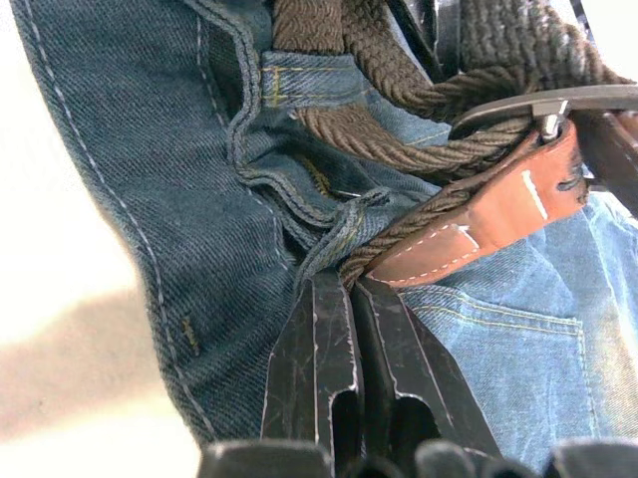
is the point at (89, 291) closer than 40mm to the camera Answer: no
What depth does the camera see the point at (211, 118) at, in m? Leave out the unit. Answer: 0.106
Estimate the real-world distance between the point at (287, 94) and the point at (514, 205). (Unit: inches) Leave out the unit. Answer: 2.5
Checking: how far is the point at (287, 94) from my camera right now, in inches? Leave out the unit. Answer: 4.0
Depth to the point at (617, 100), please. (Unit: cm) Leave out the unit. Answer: 7.6
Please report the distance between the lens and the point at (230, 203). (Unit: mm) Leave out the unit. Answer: 101
